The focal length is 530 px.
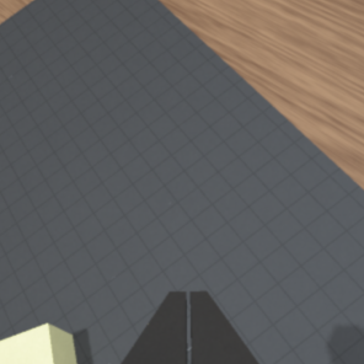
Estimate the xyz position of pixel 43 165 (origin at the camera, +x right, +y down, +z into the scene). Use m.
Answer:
(-0.076, -0.009, 0.291)

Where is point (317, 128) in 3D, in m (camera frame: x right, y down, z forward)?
(0.065, -0.026, 0.256)

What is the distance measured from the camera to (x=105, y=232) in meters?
0.260

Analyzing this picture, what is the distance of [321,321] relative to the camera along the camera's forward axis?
212 mm

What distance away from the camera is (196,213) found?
0.822ft

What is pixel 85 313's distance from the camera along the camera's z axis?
242 millimetres

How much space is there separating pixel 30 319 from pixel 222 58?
0.169 metres

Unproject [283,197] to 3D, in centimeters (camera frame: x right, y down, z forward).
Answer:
(4.6, 0.7, 24.2)

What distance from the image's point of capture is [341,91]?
0.860 feet

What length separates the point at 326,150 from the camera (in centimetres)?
25.0

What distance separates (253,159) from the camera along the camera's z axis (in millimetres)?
256

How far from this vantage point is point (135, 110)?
29.0cm

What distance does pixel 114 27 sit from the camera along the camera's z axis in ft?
1.071
